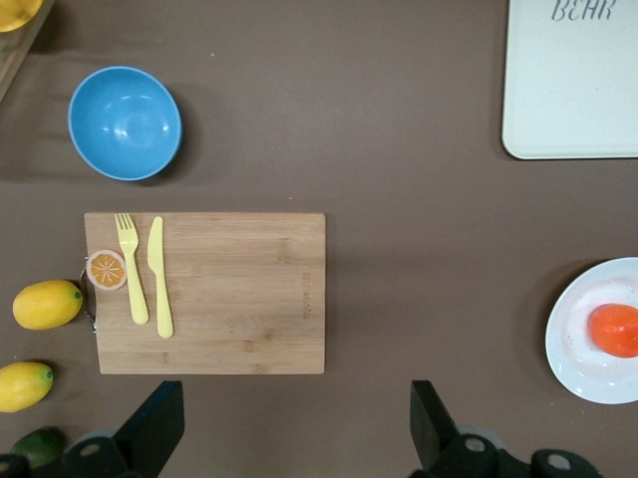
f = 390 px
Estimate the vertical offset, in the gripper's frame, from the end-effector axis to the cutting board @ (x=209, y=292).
Move 4.0 cm down.

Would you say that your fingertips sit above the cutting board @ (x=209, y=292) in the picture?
No.

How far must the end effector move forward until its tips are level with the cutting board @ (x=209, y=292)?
Looks like 37.8 cm.

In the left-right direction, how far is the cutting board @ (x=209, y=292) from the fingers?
14.9 cm to the left or so.

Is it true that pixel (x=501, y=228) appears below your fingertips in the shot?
No.

